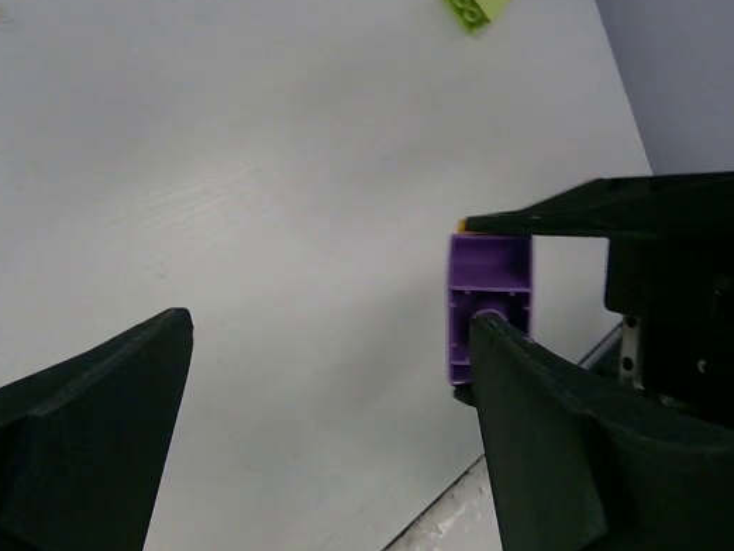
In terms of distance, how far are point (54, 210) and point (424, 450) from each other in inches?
12.85

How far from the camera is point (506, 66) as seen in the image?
54.5cm

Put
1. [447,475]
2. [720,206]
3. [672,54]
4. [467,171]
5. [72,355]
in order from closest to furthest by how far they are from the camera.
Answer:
1. [720,206]
2. [72,355]
3. [447,475]
4. [467,171]
5. [672,54]

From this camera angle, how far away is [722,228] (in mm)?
184

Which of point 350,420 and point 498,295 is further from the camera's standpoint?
point 350,420

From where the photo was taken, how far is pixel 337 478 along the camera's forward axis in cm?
40.9

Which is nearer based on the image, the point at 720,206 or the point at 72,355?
the point at 720,206

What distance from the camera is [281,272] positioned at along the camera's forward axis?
0.392 meters

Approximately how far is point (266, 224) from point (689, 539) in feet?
1.151

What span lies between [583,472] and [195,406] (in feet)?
1.030

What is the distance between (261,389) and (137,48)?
0.239m

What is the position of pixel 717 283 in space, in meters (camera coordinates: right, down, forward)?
(0.134, 0.003, 0.213)

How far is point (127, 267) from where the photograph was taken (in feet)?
1.093

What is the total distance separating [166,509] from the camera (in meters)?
0.339

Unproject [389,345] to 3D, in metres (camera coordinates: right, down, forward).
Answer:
(0.018, 0.056, 0.443)

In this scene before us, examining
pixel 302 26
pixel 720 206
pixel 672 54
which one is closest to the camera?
pixel 720 206

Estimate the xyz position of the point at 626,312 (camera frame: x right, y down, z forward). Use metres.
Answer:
(0.114, 0.016, 0.245)

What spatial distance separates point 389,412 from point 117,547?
347 mm

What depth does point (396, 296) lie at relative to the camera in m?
0.450

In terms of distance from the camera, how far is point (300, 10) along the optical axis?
16.32 inches

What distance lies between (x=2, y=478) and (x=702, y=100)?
0.771 meters

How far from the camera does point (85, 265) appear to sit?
0.320 meters
